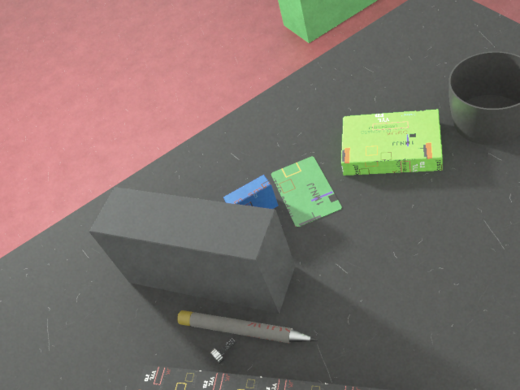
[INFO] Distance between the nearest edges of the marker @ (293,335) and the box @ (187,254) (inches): 0.6
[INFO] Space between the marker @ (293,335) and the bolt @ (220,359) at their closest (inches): 0.2
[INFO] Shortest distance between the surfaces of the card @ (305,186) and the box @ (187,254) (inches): 1.9
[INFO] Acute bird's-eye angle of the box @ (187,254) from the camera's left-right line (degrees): 19
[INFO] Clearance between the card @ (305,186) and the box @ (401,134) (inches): 0.7
